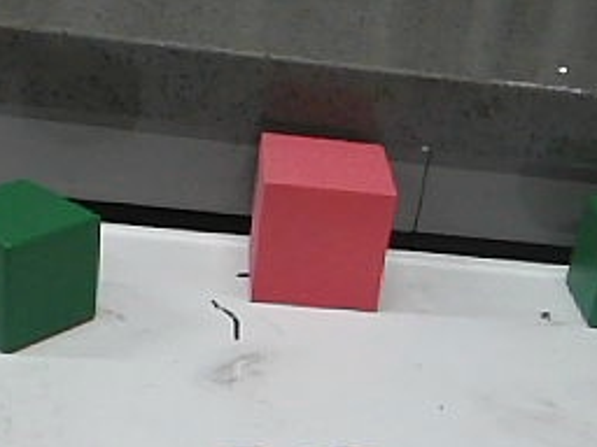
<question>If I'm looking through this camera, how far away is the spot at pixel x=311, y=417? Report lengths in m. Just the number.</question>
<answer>0.444</answer>
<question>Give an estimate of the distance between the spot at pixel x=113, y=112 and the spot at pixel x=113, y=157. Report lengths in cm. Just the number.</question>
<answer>2.4</answer>
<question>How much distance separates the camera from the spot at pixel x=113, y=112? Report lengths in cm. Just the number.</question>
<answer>55.6</answer>
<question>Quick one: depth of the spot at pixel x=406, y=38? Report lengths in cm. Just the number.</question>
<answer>60.2</answer>
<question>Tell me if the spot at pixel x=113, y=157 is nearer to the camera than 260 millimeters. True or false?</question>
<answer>False</answer>
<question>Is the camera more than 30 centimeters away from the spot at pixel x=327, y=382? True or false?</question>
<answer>True</answer>
